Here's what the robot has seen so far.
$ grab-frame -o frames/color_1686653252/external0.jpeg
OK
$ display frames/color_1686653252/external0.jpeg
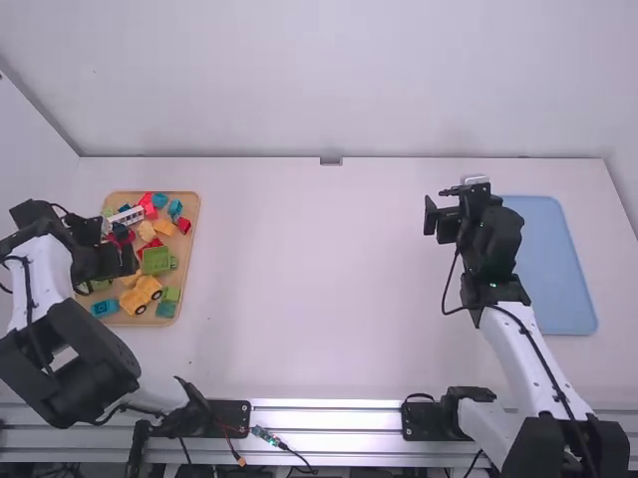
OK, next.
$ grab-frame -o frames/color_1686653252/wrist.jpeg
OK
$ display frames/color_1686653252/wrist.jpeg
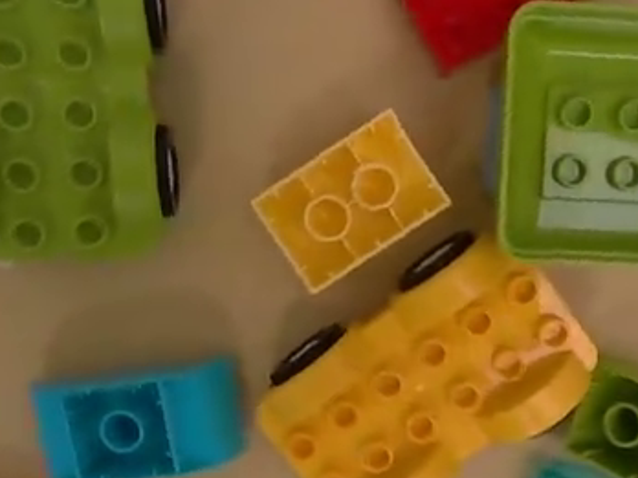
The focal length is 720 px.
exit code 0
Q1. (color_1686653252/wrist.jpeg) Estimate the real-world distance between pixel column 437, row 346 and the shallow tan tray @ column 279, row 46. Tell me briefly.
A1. It's about 10.4cm.

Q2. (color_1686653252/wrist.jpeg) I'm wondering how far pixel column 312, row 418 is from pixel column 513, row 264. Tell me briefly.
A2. I'd say 7.6cm.

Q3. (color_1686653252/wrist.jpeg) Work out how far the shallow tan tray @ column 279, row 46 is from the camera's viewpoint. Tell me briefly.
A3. 22.9cm or so.

